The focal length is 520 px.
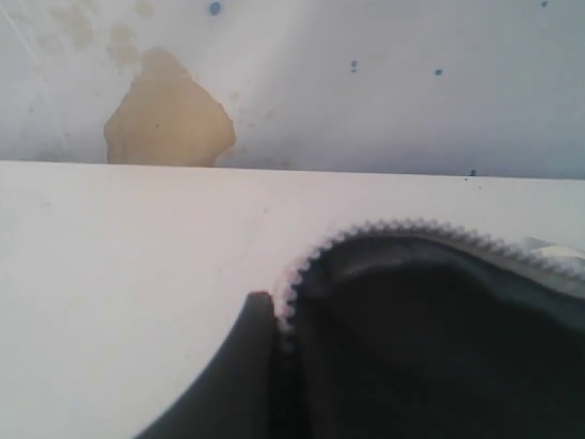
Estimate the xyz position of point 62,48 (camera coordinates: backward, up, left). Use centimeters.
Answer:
(-38.3, 12.8, 17.3)

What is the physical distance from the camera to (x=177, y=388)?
13.70 inches

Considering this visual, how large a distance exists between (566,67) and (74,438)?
45.2 centimetres

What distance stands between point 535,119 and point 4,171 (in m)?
0.48

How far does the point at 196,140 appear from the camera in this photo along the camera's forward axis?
468mm

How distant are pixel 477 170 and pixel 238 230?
0.836ft

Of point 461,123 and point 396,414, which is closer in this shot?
point 396,414

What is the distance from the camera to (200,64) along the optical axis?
404 mm

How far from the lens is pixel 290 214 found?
467 mm

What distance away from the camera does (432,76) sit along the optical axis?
432mm

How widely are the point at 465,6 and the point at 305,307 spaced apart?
35.0 centimetres

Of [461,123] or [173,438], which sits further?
[461,123]

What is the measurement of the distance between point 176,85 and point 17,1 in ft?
0.41

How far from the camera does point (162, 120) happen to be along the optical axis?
0.45 m

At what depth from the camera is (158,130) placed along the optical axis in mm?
456

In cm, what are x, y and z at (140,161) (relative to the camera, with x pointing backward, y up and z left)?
(-48.5, 5.4, 14.3)

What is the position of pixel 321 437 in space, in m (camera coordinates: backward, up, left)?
(-0.068, -0.027, -0.004)

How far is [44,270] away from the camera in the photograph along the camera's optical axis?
402 mm

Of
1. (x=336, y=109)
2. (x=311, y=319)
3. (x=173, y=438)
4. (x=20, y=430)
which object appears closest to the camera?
(x=173, y=438)

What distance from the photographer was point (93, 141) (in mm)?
460

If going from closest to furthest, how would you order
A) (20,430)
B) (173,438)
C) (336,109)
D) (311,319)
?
(173,438), (311,319), (20,430), (336,109)

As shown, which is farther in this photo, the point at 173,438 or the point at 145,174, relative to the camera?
the point at 145,174

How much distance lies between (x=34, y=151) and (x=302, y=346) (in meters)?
0.45
